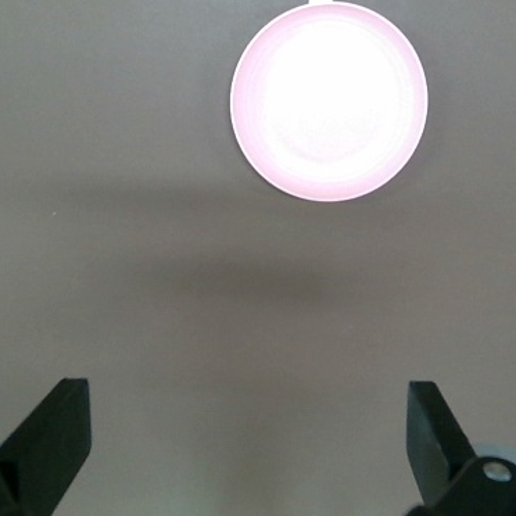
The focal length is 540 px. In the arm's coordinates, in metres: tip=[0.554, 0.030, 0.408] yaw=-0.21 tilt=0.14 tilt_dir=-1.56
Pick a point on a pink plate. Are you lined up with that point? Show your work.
Pink plate: pixel (328, 89)
Going straight down, the gripper lands at: (262, 165)
Gap right in the image ~ 0.069 m
Gap up in the image ~ 0.074 m
Image right, in the arm's axes = (cos(yaw), sin(yaw)) = (cos(-0.21), sin(-0.21)) = (0.978, -0.208)
Image up, in the arm's axes = (-sin(yaw), cos(yaw)) = (0.208, 0.978)
Move = gap right * image right + gap up * image up = 0.069 * (0.978, -0.208) + 0.074 * (0.208, 0.978) = (0.083, 0.058) m
Target = tip + move = (0.554, 0.030) + (0.083, 0.058) = (0.637, 0.088) m
Distance to move = sqrt(0.083**2 + 0.058**2) = 0.101 m
Lined up (within 0.02 m)? 0.101 >= 0.02, so no
